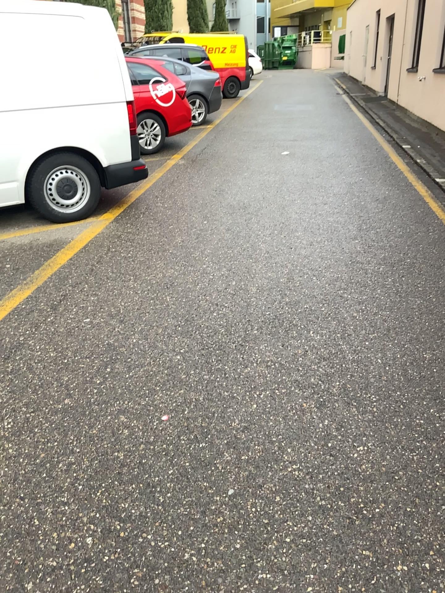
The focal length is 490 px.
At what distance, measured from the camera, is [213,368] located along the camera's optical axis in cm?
262

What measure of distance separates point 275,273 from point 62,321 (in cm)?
159

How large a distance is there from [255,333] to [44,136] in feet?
9.14

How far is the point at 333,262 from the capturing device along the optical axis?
3938 mm

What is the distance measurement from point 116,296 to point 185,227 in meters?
1.46

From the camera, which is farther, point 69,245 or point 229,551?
point 69,245

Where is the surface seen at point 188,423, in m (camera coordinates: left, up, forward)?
(0.15, -0.61, 2.23)

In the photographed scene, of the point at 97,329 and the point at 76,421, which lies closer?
the point at 76,421

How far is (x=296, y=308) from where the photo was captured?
3.24 metres

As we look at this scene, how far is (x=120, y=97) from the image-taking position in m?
4.73

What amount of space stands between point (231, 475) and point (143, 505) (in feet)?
1.17

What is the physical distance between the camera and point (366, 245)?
13.8ft

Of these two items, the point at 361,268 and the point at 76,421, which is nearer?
the point at 76,421

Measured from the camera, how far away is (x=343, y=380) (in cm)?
252

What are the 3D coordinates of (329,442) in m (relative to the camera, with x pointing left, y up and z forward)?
(-0.46, -0.65, 2.11)

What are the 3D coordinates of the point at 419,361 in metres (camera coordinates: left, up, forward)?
(-1.07, -0.39, 2.66)

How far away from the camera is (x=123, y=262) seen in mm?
3951

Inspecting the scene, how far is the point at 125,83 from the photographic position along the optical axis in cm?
476

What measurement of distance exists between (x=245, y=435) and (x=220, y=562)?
604 millimetres

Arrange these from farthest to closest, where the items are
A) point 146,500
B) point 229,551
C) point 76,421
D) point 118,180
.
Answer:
point 118,180, point 76,421, point 146,500, point 229,551

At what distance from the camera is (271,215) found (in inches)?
192

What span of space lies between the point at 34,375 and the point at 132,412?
0.62 m

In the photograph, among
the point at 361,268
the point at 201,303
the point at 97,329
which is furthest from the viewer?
the point at 361,268
